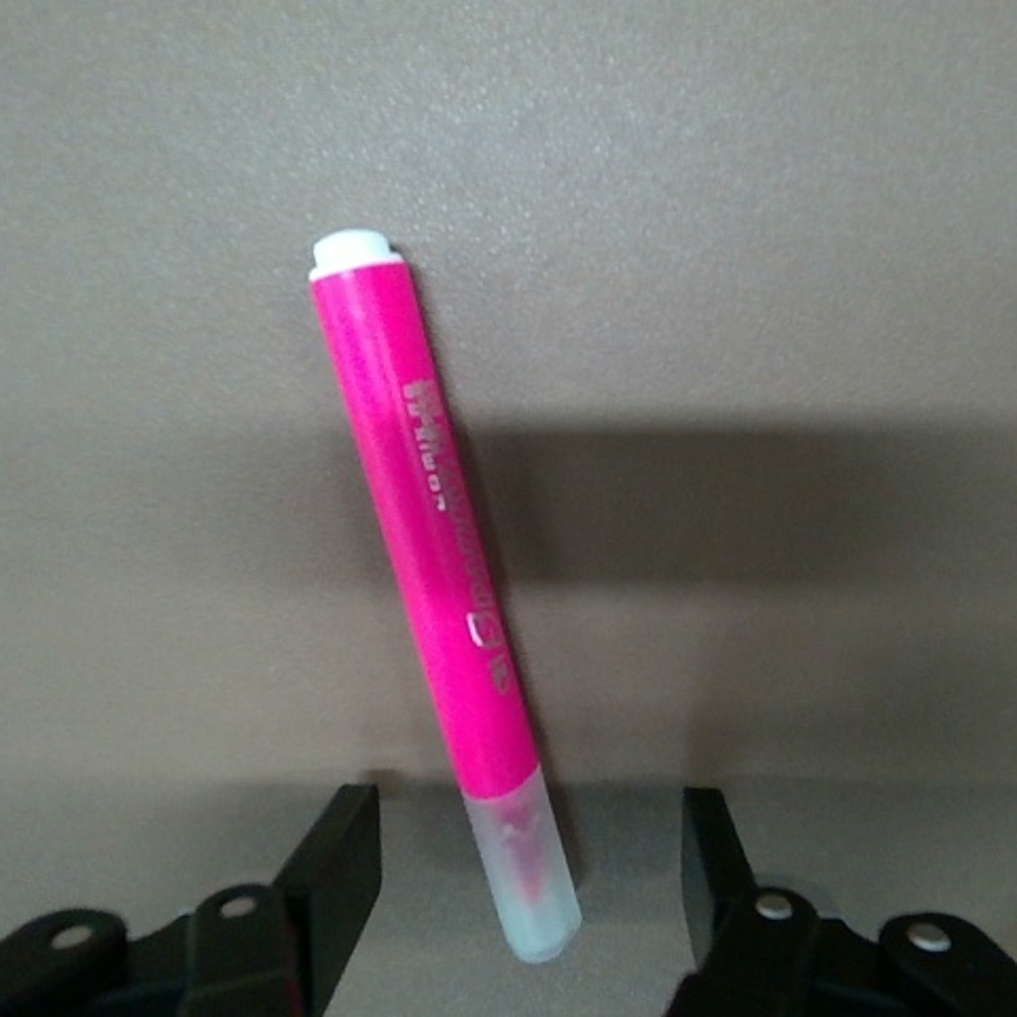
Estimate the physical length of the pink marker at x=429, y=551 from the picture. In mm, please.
That's around 137 millimeters.
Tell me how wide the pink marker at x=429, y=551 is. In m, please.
The pink marker at x=429, y=551: about 0.016 meters.
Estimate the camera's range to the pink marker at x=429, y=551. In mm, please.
Roughly 138 millimeters from the viewpoint.
